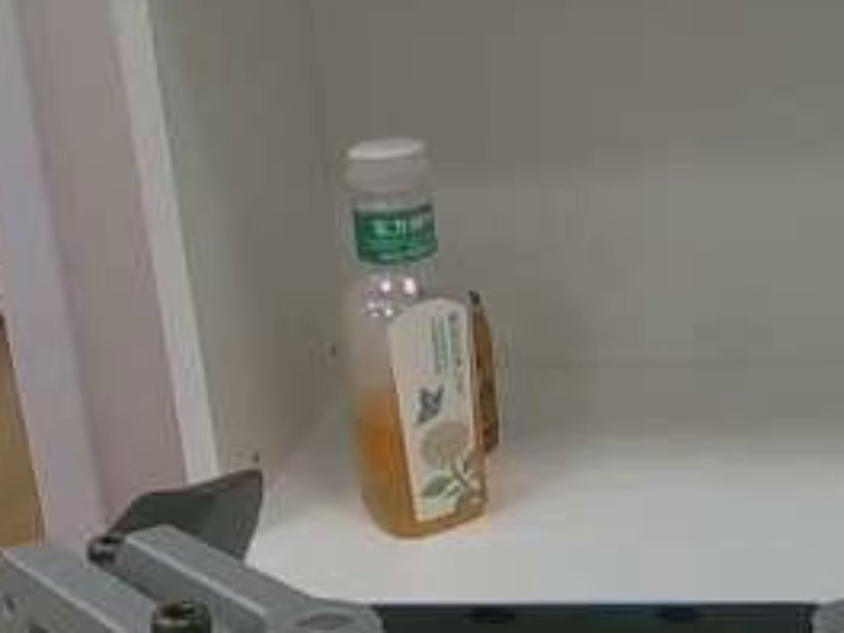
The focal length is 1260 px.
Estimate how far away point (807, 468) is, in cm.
68.0
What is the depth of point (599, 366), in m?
0.831
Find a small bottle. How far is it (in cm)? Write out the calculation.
Location: (407, 330)
Edges: (393, 143), (425, 531)
Size in pixels = sqrt((425 - 393)^2 + (531 - 143)^2) = 389 px
Real size ≈ 19.8 cm
Distance = focal length * real size / size in pixels = 1260 * 19.8 / 389 = 64.1 cm
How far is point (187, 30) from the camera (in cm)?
61.3
